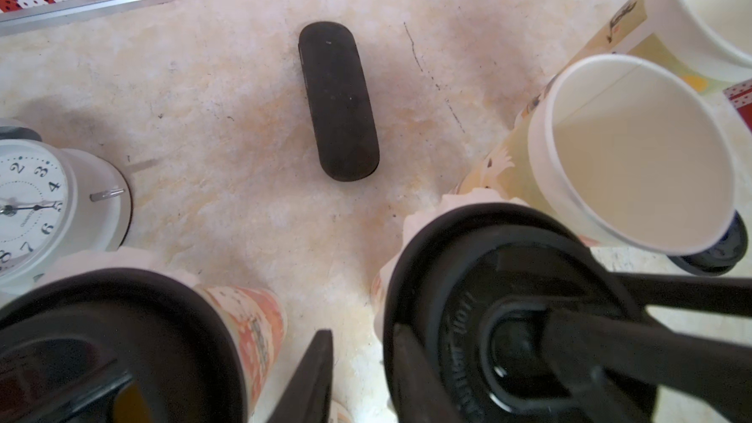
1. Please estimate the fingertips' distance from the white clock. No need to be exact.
277 mm
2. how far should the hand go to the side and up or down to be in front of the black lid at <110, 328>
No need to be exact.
68 mm left, then 20 mm up
